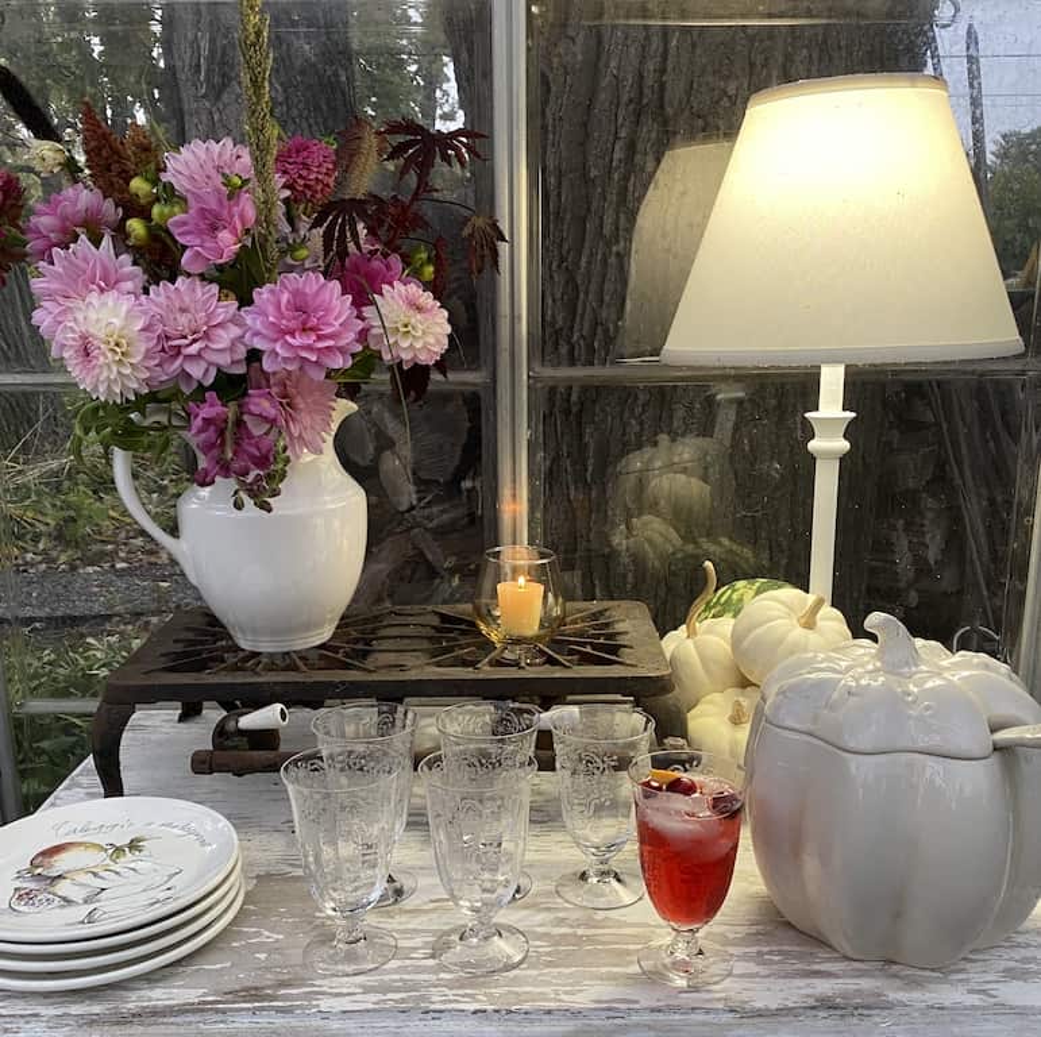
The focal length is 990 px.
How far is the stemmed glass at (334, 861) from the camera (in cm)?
84.8
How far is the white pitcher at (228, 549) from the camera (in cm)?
109.0
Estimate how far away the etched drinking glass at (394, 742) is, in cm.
98.0
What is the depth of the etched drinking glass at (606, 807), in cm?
94.7
